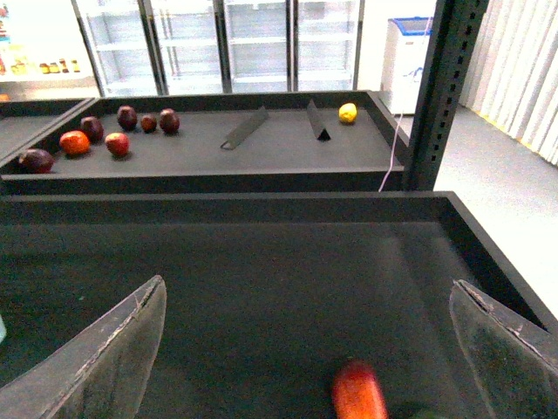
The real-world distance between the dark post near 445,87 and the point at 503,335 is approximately 68 centimeters.
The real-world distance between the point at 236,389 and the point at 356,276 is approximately 30 centimeters.
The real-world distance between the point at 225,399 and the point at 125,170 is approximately 78 centimeters.
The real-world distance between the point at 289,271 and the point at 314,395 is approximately 25 centimeters.
